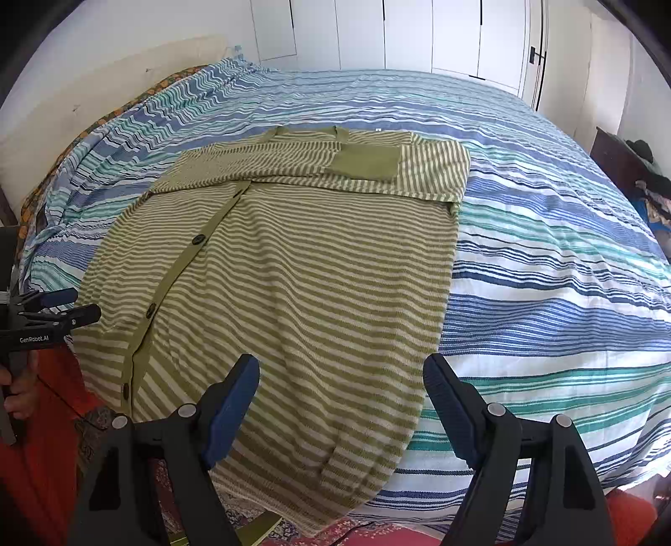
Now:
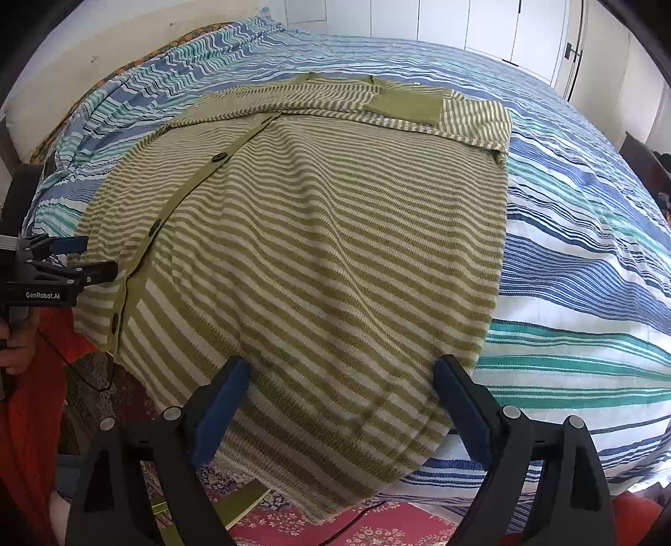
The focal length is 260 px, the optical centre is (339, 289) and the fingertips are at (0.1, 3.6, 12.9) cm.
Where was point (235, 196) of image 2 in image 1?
[214, 286]
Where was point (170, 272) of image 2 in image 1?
[169, 352]
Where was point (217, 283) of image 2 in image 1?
[207, 363]
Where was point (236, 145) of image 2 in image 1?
[212, 225]
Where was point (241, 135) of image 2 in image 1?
[216, 210]
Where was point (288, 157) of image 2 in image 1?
[256, 240]
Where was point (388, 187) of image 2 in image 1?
[341, 266]
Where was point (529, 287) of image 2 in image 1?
[469, 346]
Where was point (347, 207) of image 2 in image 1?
[305, 292]
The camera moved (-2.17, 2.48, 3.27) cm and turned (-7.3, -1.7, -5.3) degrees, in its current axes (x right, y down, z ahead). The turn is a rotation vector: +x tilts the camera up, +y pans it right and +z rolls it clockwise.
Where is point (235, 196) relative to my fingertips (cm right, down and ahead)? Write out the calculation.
Match in image 1: (214, 286)
Lens distortion: too large to triangulate
Depth ~ 15.2 cm
Right of the camera ~ -6.8 cm
Down from the camera ~ -6.0 cm
Offset = (right, down, depth) - fingertips = (-6.8, -6.0, 15.2) - (0.1, 3.6, 12.9) = (-6.9, -9.6, 2.3) cm
Is that point where the fingertips would close? no
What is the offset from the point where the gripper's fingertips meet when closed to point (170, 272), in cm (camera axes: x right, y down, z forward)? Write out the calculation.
Match in image 1: (169, 352)
Lens distortion: too large to triangulate
Depth ~ 13.4 cm
Right of the camera ~ -10.3 cm
Down from the camera ~ -1.0 cm
Offset = (right, down, depth) - fingertips = (-10.3, -1.0, 13.4) - (0.1, 3.6, 12.9) = (-10.4, -4.6, 0.5) cm
Is that point where the fingertips would close? no
